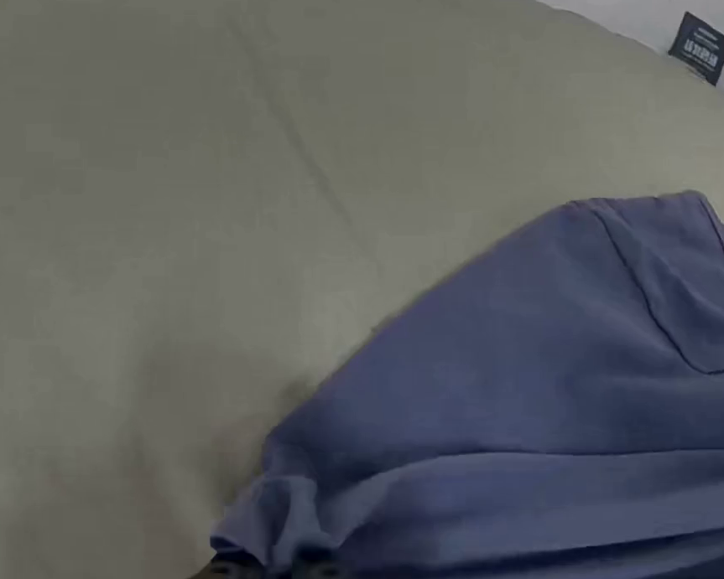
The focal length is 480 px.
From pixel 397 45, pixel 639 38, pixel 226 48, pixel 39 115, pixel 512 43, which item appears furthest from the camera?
pixel 639 38

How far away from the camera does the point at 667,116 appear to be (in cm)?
44.8

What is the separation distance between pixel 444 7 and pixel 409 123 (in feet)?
1.108

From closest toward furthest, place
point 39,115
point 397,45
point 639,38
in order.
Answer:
1. point 39,115
2. point 397,45
3. point 639,38

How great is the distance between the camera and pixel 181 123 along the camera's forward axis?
0.691 ft

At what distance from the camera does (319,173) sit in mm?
203

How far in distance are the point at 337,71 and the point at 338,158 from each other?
0.344ft

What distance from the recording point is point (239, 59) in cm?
27.3

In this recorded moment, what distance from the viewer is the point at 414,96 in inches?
10.97

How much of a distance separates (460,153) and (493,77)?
0.480 ft

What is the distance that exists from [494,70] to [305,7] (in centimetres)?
17.0

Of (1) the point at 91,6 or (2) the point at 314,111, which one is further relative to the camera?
(1) the point at 91,6

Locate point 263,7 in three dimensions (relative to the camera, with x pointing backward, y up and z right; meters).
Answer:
(-0.364, 0.248, -0.074)

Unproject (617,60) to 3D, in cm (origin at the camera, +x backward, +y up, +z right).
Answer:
(-57.1, 32.4, 36.6)

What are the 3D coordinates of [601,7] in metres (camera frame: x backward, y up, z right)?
(-0.816, 0.586, 0.511)

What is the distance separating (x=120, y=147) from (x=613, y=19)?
1.049m

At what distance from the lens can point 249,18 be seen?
336 millimetres

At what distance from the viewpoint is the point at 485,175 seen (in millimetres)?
235

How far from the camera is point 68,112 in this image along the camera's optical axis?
0.205 metres

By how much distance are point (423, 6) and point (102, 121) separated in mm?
401

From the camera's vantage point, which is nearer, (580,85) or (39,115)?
(39,115)

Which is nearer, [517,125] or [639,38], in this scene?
[517,125]

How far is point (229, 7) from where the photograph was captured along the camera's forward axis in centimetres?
35.3
